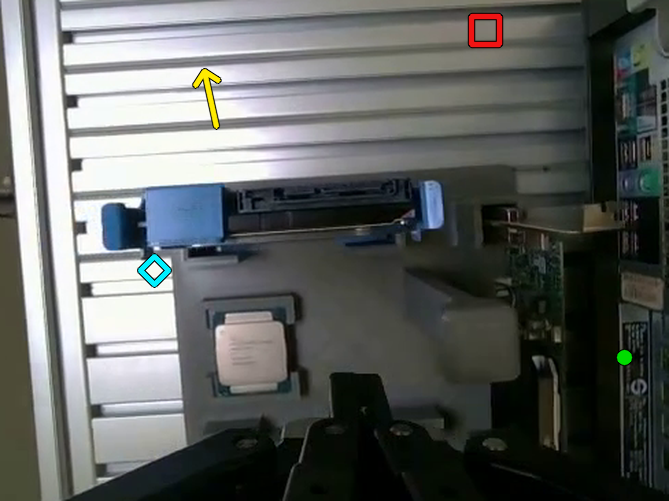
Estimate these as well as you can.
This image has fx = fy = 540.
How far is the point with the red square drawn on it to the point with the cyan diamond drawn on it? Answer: roughly 0.252 m
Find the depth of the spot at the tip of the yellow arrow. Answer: roughly 0.324 m
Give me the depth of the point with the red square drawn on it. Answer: roughly 0.329 m
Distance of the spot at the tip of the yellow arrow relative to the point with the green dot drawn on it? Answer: roughly 0.306 m
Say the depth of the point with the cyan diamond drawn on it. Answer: roughly 0.331 m
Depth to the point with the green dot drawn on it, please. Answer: roughly 0.327 m
